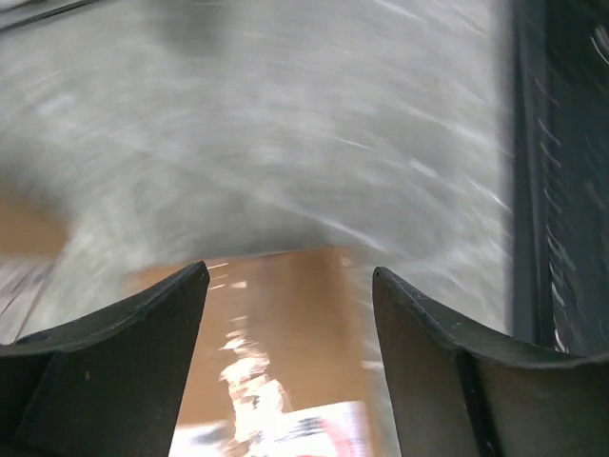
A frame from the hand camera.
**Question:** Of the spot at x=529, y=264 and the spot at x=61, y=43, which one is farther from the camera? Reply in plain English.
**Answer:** That would be the spot at x=61, y=43.

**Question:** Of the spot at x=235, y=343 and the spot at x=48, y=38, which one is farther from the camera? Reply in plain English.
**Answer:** That would be the spot at x=48, y=38.

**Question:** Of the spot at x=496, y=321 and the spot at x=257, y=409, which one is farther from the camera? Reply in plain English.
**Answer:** That would be the spot at x=496, y=321.

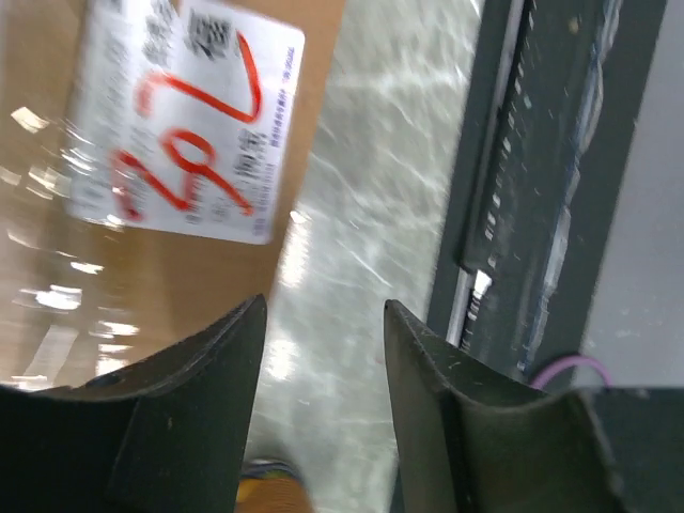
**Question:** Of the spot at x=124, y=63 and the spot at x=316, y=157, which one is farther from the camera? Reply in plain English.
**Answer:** That would be the spot at x=316, y=157.

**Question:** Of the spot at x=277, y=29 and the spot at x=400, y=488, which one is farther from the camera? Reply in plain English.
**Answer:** That would be the spot at x=400, y=488.

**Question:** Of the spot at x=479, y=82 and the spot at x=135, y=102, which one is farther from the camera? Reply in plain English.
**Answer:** That would be the spot at x=479, y=82.

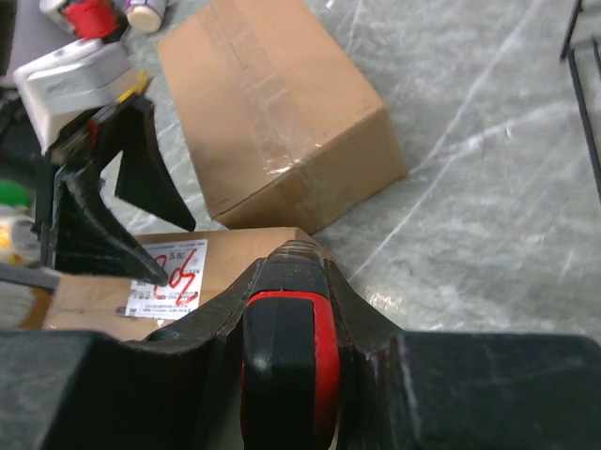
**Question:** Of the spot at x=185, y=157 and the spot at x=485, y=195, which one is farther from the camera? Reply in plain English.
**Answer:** That would be the spot at x=185, y=157.

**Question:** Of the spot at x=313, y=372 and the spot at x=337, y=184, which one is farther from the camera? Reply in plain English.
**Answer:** That would be the spot at x=337, y=184.

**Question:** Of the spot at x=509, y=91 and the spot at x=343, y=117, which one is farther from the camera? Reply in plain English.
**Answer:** That would be the spot at x=509, y=91.

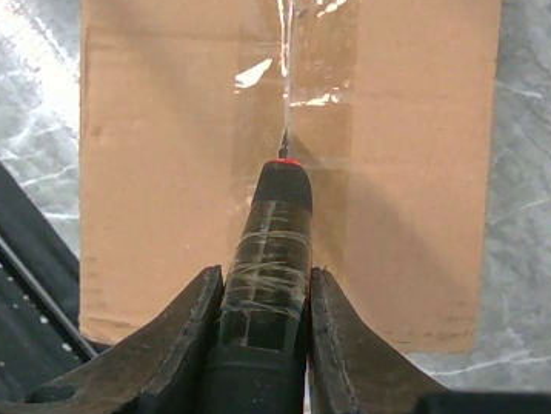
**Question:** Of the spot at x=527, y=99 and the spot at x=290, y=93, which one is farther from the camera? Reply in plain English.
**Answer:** That would be the spot at x=527, y=99.

